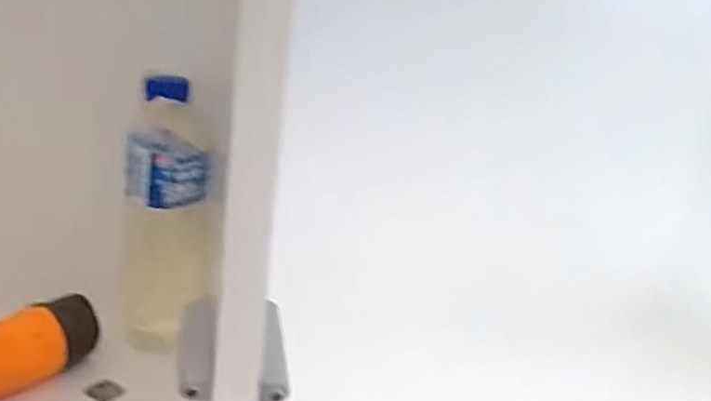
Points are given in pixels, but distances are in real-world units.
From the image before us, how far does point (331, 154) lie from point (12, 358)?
271 millimetres

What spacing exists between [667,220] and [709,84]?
12.7cm

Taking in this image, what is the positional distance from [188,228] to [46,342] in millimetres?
125

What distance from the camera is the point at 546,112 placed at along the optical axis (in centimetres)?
61.4

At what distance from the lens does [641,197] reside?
662 millimetres

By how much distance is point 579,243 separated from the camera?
673 mm

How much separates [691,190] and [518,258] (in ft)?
0.53

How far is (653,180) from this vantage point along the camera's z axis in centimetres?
65.6

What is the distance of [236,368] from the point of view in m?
0.34

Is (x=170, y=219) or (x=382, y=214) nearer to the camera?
(x=170, y=219)

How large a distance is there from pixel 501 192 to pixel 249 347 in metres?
0.37

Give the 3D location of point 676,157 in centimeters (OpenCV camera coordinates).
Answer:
(27.9, -3.7, 64.9)

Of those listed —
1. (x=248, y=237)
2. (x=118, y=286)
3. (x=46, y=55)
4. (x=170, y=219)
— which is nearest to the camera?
(x=248, y=237)

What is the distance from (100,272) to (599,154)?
0.43 metres

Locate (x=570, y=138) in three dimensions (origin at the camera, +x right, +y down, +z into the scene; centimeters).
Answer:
(18.2, -5.3, 62.9)

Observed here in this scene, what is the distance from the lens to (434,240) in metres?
0.66

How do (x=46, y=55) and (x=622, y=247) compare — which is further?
(x=622, y=247)

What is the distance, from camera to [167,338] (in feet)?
1.81

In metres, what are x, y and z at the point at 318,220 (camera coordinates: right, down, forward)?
(-0.032, 0.017, 0.628)

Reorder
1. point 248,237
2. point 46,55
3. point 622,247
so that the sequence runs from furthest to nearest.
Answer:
point 622,247 → point 46,55 → point 248,237

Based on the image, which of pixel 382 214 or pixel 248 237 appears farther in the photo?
pixel 382 214

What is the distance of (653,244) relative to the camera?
676 millimetres

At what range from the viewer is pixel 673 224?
2.199 feet
